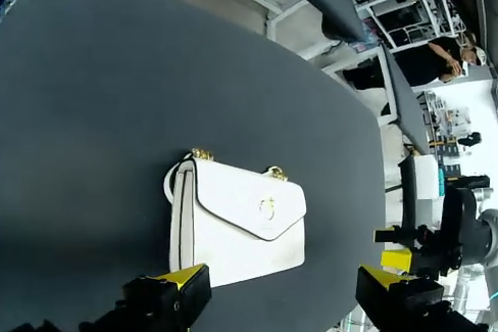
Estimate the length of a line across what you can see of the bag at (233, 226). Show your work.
Real size ≈ 13.1 cm
Endpoints: (232, 283), (236, 167)
Apparent size = sqrt((236 - 232)^2 + (283 - 167)^2) = 116 px
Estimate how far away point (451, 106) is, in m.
3.975
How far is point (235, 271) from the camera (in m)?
0.220
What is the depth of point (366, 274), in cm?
9.9
